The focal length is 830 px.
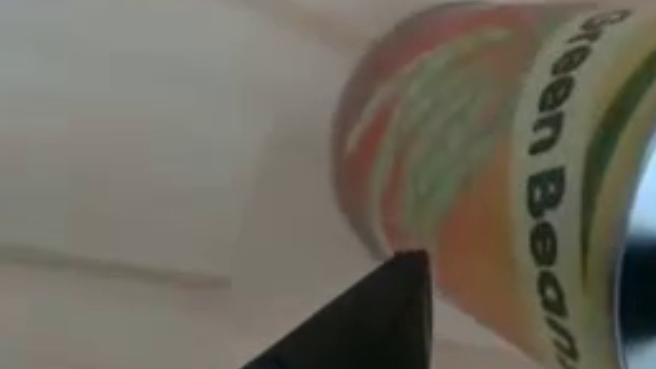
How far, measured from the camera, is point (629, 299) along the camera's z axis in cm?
9.8

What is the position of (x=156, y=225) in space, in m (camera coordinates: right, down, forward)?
(-0.033, 0.008, 0.176)

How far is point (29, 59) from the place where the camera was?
0.161 meters

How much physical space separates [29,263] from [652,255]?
119 millimetres

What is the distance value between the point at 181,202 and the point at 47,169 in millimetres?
25

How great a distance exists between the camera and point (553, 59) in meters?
0.119

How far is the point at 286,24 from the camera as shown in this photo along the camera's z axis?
6.86 inches

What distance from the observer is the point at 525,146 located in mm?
115

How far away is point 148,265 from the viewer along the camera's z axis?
6.96 inches

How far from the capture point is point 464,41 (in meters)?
0.150

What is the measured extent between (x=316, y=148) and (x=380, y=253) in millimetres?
26

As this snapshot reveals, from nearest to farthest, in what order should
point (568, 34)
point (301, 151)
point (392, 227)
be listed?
1. point (568, 34)
2. point (392, 227)
3. point (301, 151)

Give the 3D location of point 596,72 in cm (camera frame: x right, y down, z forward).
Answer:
(3.7, -1.5, 10.8)

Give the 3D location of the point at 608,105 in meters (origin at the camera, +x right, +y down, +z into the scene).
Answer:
(0.036, -0.010, 0.102)

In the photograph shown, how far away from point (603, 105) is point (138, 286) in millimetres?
108

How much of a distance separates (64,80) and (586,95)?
10.1 centimetres

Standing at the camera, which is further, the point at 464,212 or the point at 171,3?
the point at 171,3

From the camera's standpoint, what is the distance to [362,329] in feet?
0.264

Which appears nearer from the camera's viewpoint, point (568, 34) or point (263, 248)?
point (568, 34)

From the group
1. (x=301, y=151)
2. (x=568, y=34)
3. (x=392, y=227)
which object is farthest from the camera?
(x=301, y=151)

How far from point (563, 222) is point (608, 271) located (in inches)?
0.42

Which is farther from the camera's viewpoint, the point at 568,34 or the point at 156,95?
the point at 156,95

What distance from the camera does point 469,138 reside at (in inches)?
5.10
